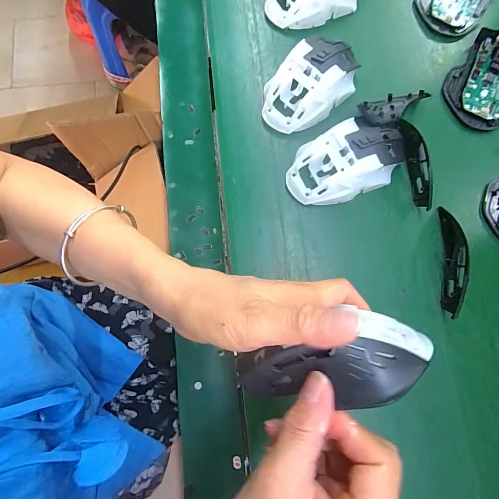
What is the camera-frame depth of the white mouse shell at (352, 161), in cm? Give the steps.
Opposite edges: (285, 185), (401, 137)
Real size across the line of sight ≈ 11.8 cm
Size in the image = √((401 - 285)² + (185 - 137)²) = 126 px
Focal length ≈ 330 px
Distance from the camera = focal length · real size / size in the image = 330 · 11.8 / 126 = 30.9 cm
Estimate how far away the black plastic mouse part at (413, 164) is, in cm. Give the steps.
Opposite edges: (408, 121), (427, 210)
Real size across the line of sight ≈ 8.6 cm
Size in the image = √((427 - 408)² + (210 - 121)²) = 91 px
Distance from the camera = focal length · real size / size in the image = 330 · 8.6 / 91 = 31.2 cm
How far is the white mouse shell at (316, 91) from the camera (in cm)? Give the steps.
Opposite edges: (265, 123), (350, 46)
Real size across the line of sight ≈ 11.3 cm
Size in the image = √((350 - 265)² + (123 - 46)²) = 115 px
Distance from the camera = focal length · real size / size in the image = 330 · 11.3 / 115 = 32.4 cm
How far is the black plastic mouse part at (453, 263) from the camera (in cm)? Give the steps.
Opposite edges: (449, 213), (452, 319)
Real size across the line of sight ≈ 9.5 cm
Size in the image = √((452 - 449)² + (319 - 213)²) = 106 px
Distance from the camera = focal length · real size / size in the image = 330 · 9.5 / 106 = 29.6 cm
